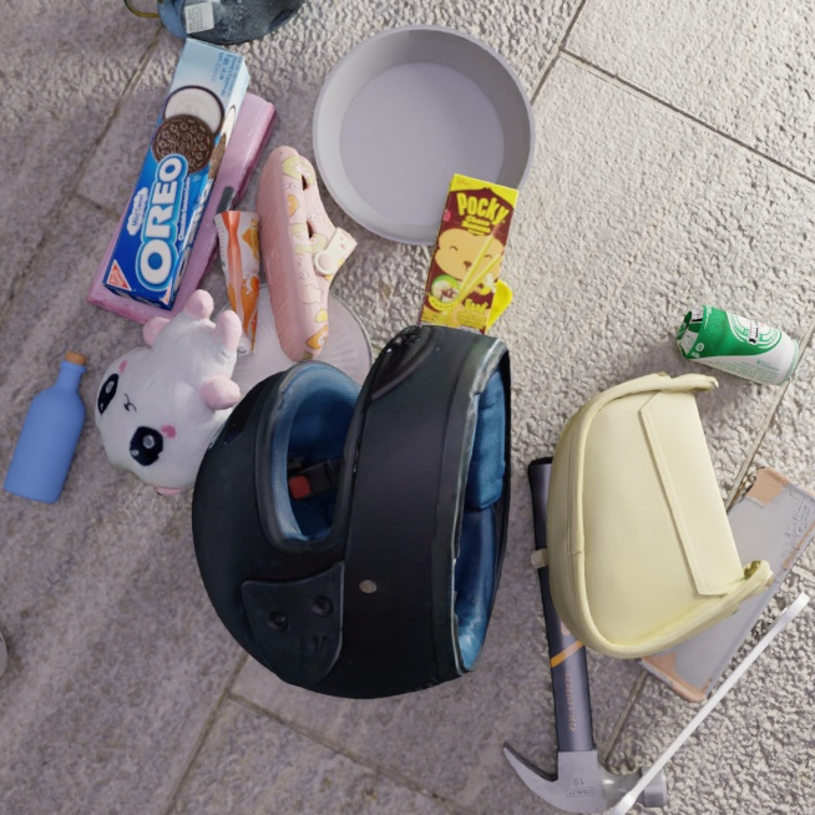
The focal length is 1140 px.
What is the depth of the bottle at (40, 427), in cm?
100.0
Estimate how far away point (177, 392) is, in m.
0.912
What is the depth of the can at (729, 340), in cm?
104.5
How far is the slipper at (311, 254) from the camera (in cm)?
99.9
